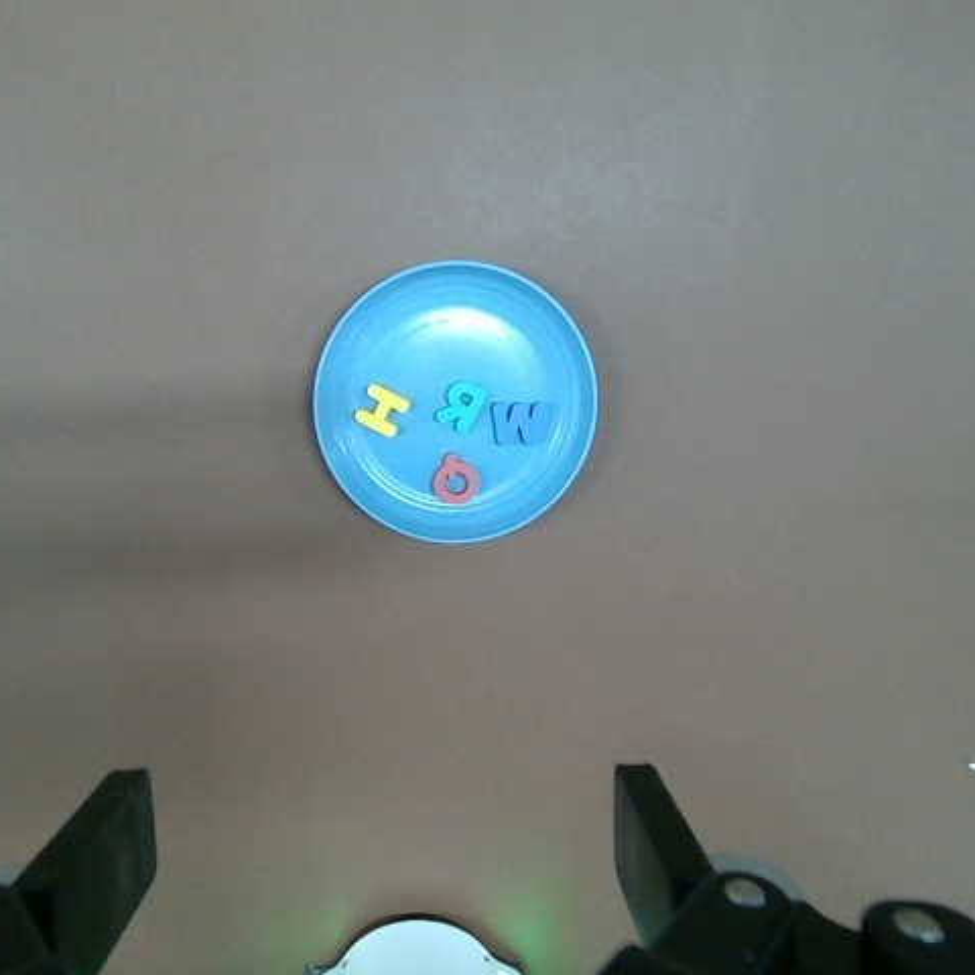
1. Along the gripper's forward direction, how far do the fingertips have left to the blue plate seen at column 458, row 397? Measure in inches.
16.1 inches
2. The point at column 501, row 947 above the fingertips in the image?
no
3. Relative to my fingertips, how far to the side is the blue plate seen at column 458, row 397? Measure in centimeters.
3.0 centimeters right
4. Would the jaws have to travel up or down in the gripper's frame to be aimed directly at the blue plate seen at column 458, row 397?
up
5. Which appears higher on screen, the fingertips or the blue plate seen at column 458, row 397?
the blue plate seen at column 458, row 397
